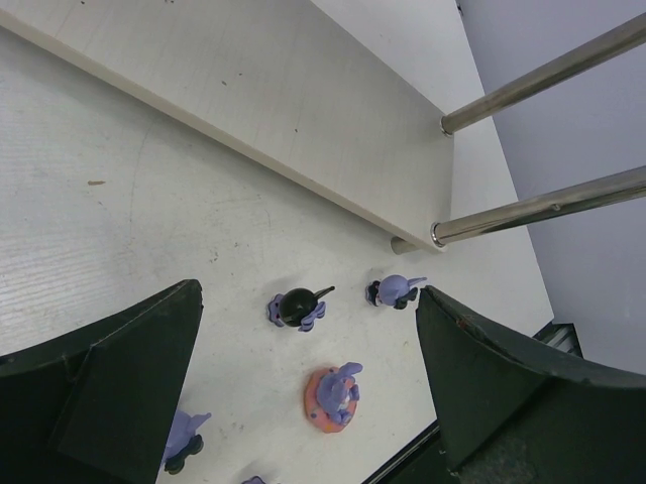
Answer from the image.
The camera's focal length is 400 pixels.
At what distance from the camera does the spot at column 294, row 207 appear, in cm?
42.7 cm
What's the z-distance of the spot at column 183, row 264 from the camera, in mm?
341 mm
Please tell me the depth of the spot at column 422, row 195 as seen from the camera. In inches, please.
18.2 in
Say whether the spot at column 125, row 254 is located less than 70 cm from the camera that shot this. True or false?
True
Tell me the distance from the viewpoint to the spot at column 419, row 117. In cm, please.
49.1 cm
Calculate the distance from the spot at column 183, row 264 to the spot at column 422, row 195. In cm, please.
27.6 cm
